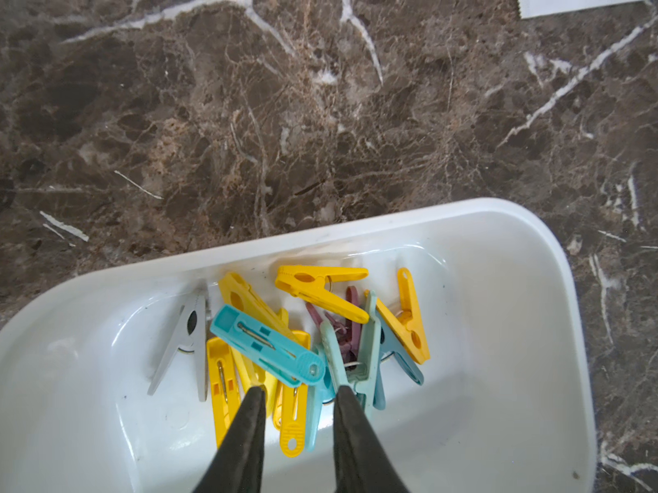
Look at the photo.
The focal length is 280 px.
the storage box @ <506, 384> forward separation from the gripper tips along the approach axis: 0.05 m
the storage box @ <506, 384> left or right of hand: Right
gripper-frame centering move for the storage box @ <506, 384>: 0.13 m right and 0.06 m down
